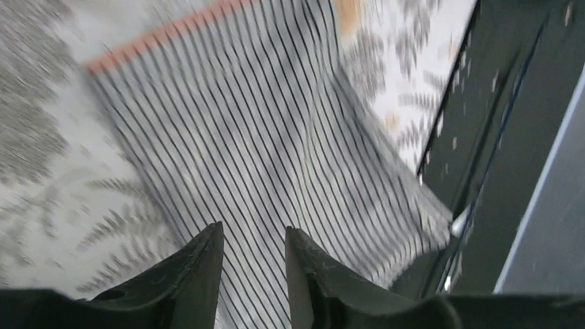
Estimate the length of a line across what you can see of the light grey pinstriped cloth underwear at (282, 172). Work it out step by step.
True span ≈ 16.9 cm
Endpoints: (174, 229), (377, 123)
Span in the image = √((377 - 174)² + (229 - 123)²) = 229 px
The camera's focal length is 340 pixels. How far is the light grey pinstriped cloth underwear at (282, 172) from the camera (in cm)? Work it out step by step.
Depth = focal length × true span / span in the image = 340 × 16.9 / 229 = 25.1 cm
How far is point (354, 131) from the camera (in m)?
0.254
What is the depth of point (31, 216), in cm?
21.3
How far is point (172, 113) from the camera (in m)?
0.222
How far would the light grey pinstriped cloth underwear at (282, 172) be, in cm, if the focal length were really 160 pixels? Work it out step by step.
Depth = focal length × true span / span in the image = 160 × 16.9 / 229 = 11.8 cm
